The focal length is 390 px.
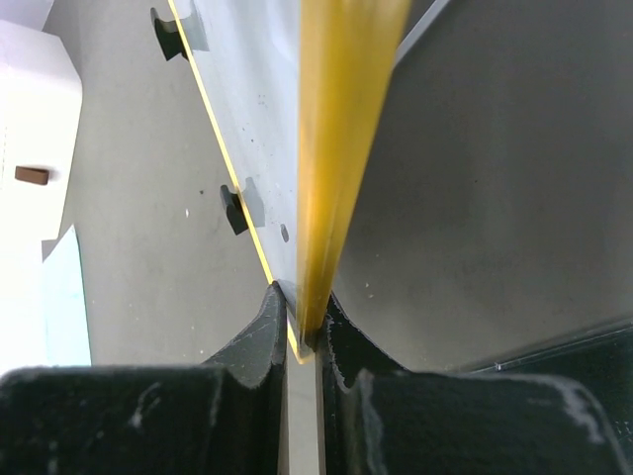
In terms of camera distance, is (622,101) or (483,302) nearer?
(622,101)

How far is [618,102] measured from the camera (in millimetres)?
113

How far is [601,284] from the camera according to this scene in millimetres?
117

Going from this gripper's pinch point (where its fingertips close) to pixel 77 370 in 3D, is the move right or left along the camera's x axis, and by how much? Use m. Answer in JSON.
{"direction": "left", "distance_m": 0.018}

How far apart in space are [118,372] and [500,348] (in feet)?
0.447

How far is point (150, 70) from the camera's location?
35.1 centimetres

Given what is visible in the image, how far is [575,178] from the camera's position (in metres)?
0.121

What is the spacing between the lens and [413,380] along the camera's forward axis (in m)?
0.034

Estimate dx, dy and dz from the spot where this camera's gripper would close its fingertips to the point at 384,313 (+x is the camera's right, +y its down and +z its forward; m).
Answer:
(0.034, 0.012, 0.025)

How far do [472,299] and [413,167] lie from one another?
0.190 ft

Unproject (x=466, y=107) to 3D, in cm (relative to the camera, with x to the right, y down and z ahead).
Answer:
(5.7, -5.0, 14.5)

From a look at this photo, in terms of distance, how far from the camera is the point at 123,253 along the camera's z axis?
41.1 centimetres

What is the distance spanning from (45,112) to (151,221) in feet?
0.937

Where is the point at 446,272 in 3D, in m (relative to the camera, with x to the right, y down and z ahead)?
(0.051, 0.013, 0.152)

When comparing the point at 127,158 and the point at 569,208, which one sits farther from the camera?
the point at 127,158

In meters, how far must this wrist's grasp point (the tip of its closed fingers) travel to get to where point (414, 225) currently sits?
0.054

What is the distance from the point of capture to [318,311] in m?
0.109

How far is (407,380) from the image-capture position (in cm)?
3.4

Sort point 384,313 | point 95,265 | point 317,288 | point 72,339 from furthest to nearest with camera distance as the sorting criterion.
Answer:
point 72,339 > point 95,265 > point 384,313 > point 317,288

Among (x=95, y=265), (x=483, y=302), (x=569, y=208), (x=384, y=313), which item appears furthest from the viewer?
(x=95, y=265)

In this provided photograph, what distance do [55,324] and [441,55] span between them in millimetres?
730

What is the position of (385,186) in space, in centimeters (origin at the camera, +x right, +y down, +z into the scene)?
(3.1, -2.4, 17.2)

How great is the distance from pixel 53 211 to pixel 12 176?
8.2 centimetres

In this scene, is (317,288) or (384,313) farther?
(384,313)

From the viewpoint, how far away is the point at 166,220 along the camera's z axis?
332mm

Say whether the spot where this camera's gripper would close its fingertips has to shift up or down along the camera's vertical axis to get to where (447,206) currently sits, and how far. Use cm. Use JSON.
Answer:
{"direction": "up", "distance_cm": 3.4}

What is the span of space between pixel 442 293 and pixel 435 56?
9.4 centimetres
